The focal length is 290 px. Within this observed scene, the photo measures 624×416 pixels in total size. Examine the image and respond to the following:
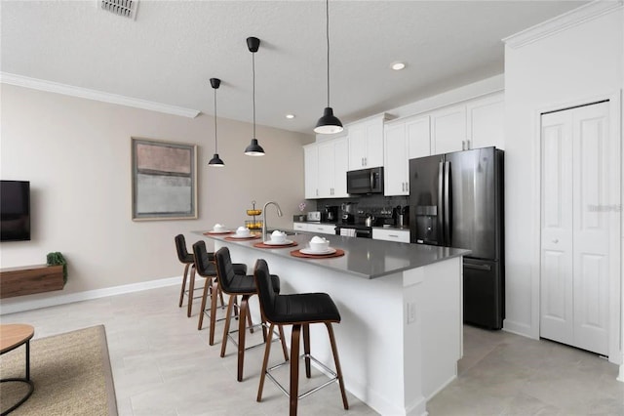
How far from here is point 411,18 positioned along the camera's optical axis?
2.49 meters

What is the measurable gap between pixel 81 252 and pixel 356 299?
4.01 m

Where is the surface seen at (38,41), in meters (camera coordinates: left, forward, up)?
(2.60, 2.79, 1.58)

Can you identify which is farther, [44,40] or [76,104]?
[76,104]

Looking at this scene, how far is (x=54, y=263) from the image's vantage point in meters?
3.67

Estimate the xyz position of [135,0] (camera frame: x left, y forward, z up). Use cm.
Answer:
(135, 225, 159)

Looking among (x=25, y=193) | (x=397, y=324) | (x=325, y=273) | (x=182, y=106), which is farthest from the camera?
(x=182, y=106)

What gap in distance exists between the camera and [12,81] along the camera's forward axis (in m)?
3.55

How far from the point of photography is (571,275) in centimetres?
249

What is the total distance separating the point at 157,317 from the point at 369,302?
8.89 ft

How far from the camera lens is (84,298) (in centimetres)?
402

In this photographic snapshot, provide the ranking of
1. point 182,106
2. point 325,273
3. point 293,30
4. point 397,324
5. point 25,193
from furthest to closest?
point 182,106
point 25,193
point 293,30
point 325,273
point 397,324

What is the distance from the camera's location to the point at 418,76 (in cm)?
362

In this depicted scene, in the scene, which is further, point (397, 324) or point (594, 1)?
point (594, 1)

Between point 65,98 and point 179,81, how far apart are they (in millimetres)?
1623

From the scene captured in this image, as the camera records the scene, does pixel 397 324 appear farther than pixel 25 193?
No

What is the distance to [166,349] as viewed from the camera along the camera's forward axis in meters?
2.63

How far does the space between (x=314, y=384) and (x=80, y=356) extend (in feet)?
6.64

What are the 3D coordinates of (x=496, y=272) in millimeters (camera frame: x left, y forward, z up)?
(-1772, 2816, -622)

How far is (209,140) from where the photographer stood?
16.7 feet

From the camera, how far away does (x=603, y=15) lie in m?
2.31

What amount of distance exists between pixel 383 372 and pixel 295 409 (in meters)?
0.54

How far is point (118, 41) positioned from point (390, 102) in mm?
3497
